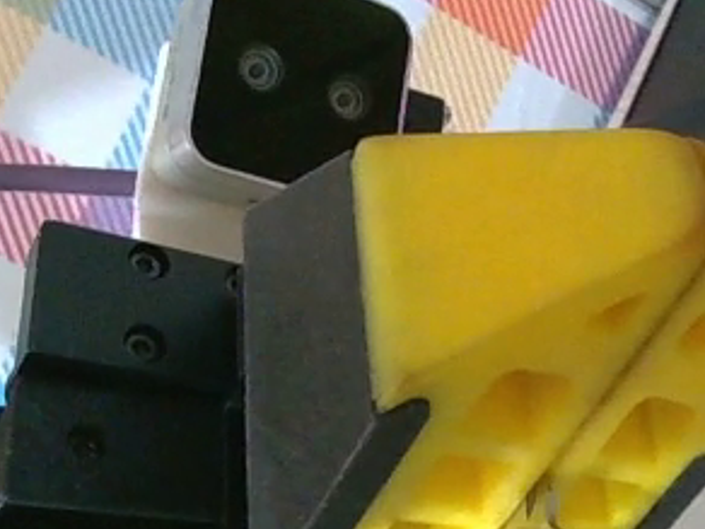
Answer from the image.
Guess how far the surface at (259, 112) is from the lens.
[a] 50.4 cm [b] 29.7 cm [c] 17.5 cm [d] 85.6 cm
c
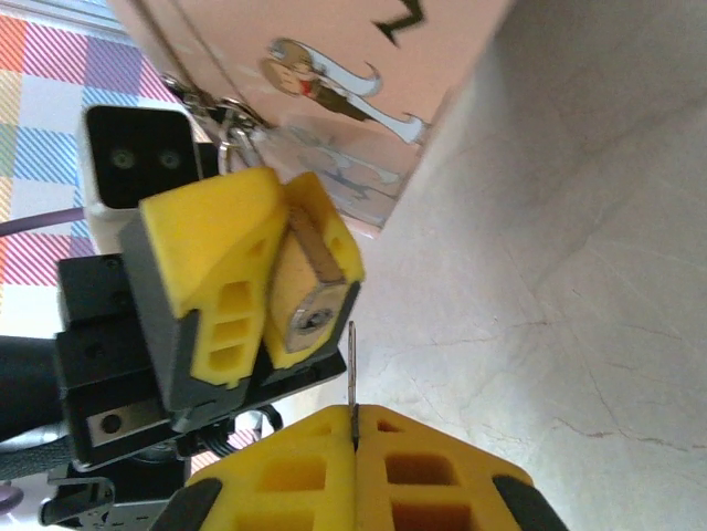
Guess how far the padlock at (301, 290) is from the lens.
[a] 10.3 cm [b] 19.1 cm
a
